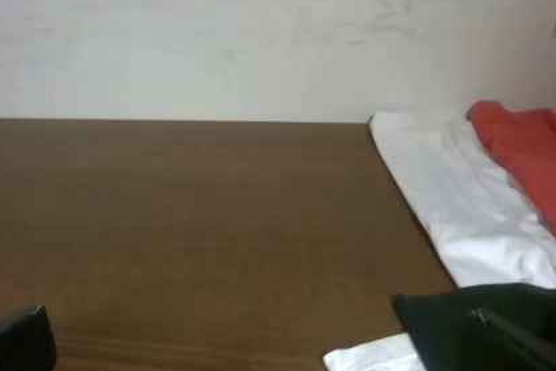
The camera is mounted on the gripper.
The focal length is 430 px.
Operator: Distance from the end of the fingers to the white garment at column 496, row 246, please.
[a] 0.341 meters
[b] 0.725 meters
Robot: a
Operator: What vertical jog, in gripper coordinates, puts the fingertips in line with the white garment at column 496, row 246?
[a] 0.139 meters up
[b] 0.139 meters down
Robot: b
